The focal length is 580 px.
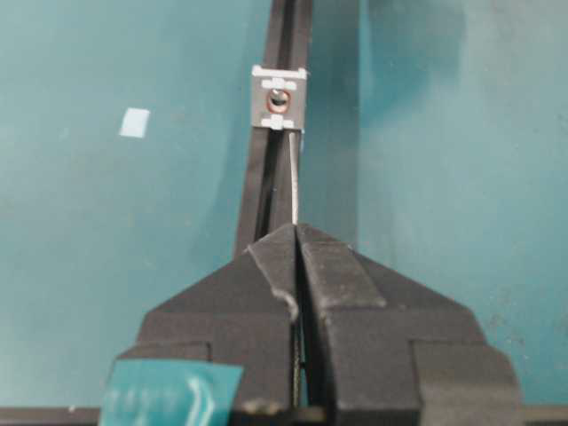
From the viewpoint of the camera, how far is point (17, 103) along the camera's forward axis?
0.908 ft

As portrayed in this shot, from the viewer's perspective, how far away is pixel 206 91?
0.936 feet

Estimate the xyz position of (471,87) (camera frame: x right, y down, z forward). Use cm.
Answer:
(9.8, -6.9, 29.4)

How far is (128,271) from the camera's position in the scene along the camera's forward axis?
0.746 ft

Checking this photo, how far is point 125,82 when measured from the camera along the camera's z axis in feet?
0.941

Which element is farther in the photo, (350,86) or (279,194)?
(350,86)

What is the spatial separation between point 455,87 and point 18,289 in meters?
0.224

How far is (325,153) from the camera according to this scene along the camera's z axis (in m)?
0.266

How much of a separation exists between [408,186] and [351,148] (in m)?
0.032

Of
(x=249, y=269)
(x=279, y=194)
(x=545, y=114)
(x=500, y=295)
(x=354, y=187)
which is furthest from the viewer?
(x=545, y=114)

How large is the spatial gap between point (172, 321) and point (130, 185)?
0.586 feet

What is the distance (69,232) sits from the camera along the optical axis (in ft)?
0.775

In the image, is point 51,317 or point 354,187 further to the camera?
point 354,187

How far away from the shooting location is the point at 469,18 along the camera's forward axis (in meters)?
0.326

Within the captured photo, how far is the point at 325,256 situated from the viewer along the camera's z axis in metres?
0.115

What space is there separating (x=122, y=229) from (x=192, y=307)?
161mm

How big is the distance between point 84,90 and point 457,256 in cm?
19.2

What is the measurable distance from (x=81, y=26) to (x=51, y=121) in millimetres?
70

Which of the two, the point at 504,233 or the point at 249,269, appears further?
the point at 504,233

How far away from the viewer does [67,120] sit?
271 millimetres

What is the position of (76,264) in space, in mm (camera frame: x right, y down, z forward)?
(-81, 17, 228)

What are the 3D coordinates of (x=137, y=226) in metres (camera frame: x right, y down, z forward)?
(-0.059, 0.002, 0.239)

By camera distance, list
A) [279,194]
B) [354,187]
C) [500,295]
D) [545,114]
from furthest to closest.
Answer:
[545,114], [354,187], [500,295], [279,194]
